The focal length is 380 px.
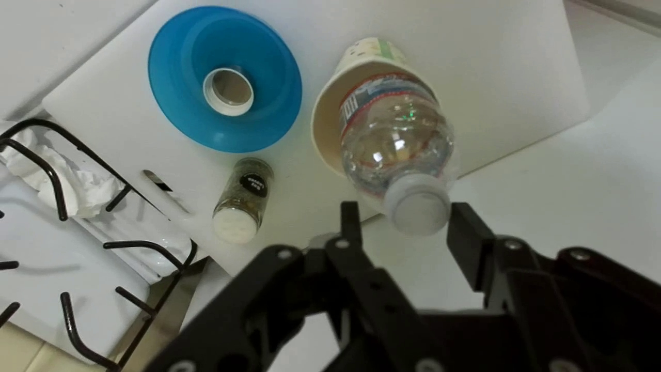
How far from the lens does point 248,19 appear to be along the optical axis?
0.989 ft

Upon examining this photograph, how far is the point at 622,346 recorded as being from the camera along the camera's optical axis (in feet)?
0.34

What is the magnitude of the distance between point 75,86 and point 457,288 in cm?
38.9

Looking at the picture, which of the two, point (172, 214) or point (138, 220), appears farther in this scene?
point (138, 220)

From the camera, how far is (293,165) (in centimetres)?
39.6

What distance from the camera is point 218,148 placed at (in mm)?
335

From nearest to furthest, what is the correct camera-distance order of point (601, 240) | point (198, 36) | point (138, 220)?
point (601, 240)
point (198, 36)
point (138, 220)

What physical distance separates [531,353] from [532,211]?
28.7 cm

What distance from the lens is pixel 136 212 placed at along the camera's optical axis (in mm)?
478

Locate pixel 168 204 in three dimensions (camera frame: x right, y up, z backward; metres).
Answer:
(-0.189, -0.019, -0.435)

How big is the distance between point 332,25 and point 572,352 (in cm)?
29.6

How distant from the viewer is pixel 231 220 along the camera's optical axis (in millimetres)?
328

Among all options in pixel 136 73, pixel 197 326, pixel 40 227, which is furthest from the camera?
pixel 40 227

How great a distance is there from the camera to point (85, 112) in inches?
14.45

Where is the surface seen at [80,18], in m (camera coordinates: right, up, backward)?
(-0.214, 0.144, -0.322)

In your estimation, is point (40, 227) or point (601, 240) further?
point (40, 227)

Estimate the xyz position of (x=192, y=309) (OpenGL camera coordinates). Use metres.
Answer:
(-0.200, -0.174, -0.542)

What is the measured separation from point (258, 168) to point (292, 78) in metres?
0.10

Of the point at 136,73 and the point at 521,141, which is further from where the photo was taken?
the point at 521,141

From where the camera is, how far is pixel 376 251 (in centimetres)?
41.0

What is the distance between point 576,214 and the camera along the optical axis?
30.2cm

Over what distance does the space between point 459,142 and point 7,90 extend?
44.0 cm

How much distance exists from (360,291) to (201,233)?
40.2 centimetres
